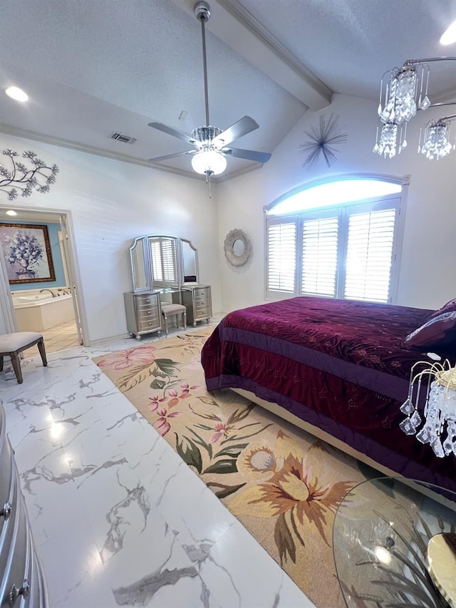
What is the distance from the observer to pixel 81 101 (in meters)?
2.88

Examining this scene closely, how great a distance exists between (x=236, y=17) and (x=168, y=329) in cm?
435

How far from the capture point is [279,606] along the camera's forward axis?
1024mm

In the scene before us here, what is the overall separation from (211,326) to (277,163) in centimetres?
330

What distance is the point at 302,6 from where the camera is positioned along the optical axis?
1.94m

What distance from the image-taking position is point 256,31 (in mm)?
2254

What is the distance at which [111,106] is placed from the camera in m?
2.98

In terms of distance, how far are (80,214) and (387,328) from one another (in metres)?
4.32

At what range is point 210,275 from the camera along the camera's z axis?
566 centimetres

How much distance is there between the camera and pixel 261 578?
1118 millimetres

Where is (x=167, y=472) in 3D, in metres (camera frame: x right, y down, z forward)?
(-0.42, 1.15, 1.69)

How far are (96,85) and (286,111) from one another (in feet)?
8.35

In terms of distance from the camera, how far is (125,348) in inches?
158

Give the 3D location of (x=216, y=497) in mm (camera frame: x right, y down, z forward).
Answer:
(-72, 1183, 1514)

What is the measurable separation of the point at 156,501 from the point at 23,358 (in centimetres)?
342

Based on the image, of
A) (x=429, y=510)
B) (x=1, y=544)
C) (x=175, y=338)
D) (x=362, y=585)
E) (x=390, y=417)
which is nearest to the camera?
(x=1, y=544)

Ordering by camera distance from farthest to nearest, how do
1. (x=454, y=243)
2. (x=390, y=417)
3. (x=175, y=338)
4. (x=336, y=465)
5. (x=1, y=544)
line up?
(x=175, y=338) → (x=454, y=243) → (x=336, y=465) → (x=390, y=417) → (x=1, y=544)

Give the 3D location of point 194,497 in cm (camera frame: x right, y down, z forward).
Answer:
(-20, 118, 151)

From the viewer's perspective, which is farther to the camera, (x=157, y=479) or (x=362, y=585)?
(x=157, y=479)

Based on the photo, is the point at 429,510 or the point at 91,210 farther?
the point at 91,210

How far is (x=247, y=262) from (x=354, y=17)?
3551mm

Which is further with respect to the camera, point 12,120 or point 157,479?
point 12,120

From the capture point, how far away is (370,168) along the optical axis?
3264mm
